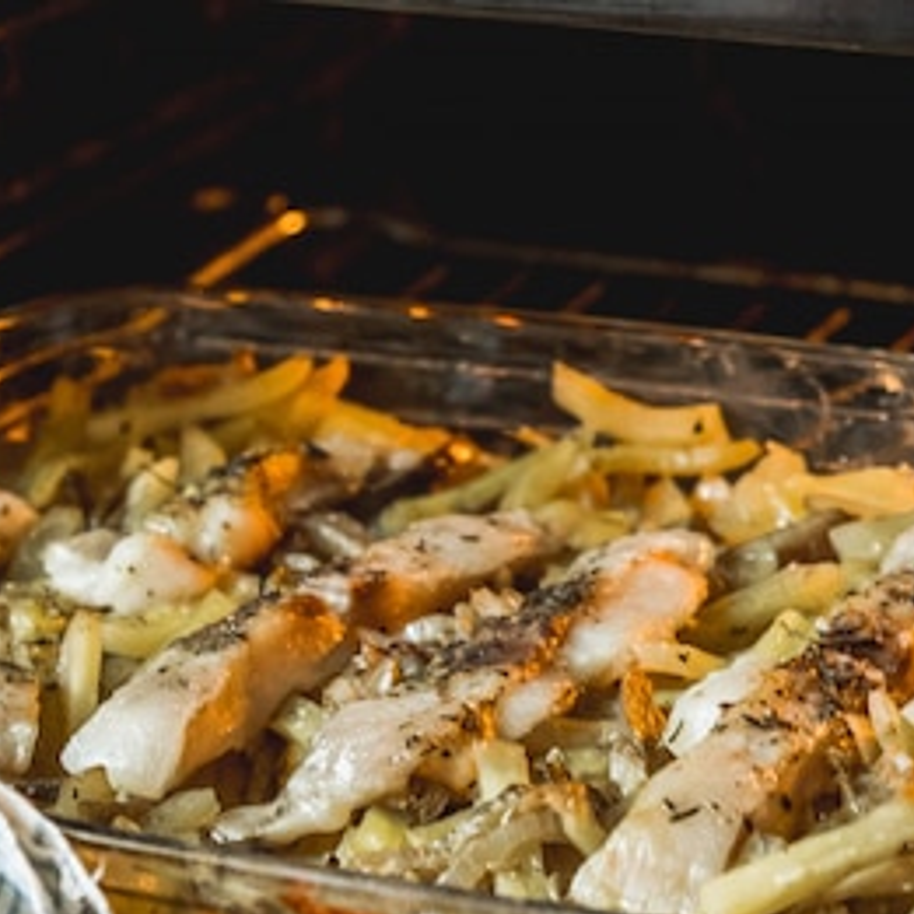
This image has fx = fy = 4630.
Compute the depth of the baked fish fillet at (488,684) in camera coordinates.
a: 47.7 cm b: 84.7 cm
b
